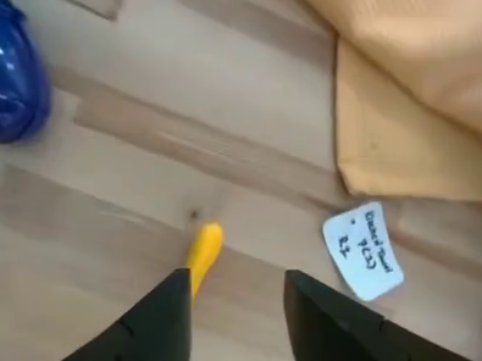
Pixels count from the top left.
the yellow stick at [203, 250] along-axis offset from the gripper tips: 7.8 centimetres
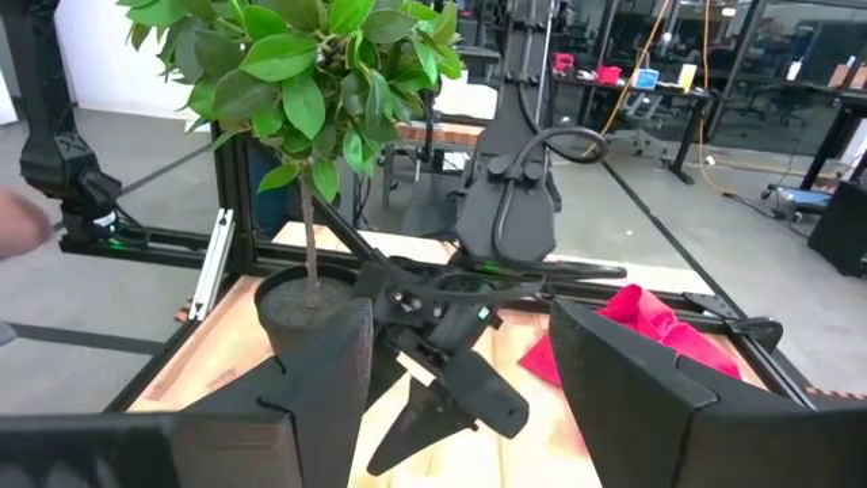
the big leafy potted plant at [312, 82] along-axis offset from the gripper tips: 19.4 centimetres
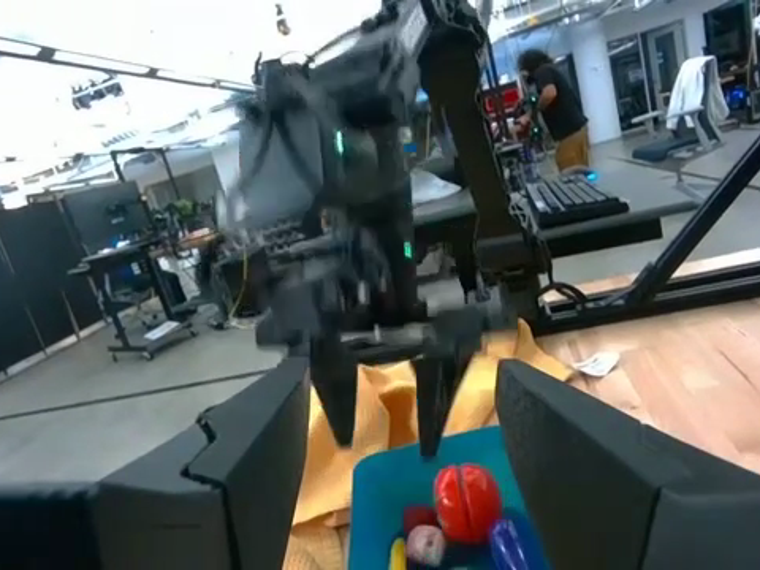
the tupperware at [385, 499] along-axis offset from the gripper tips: 21.8 centimetres
